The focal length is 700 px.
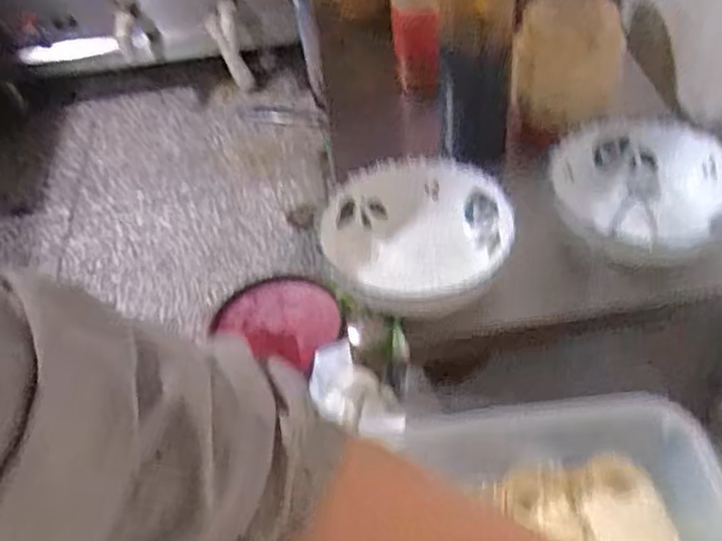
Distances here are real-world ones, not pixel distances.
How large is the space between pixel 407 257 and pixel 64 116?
1802 mm

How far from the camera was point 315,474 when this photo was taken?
0.871 ft

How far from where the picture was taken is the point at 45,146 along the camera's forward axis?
6.832ft

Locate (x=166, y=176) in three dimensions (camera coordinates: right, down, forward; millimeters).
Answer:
(-510, -246, 1863)

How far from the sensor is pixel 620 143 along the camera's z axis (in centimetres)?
66.1

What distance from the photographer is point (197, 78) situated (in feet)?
6.615

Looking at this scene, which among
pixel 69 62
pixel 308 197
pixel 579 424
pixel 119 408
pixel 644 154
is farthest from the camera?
pixel 69 62

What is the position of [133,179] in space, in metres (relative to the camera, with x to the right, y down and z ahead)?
(-0.611, -0.246, 1.919)

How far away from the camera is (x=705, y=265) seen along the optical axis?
58.1 cm

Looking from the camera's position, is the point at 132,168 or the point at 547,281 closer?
the point at 547,281

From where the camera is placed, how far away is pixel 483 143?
3.125ft

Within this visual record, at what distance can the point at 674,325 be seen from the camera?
63.5cm

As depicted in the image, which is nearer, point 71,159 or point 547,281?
point 547,281

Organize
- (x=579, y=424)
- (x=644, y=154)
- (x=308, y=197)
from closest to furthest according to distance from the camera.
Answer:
(x=579, y=424) < (x=644, y=154) < (x=308, y=197)

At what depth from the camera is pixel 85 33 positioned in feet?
6.708

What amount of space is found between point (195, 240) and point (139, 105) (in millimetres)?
556

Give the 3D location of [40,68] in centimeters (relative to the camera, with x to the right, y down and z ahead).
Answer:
(-95.1, -60.3, 214.0)

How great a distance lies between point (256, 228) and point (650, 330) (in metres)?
1.232

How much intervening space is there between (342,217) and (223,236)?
4.073 feet

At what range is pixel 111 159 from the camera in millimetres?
1967

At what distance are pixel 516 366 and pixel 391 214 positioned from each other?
204 millimetres

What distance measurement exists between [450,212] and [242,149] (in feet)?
5.002

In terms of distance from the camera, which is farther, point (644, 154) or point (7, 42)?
point (7, 42)
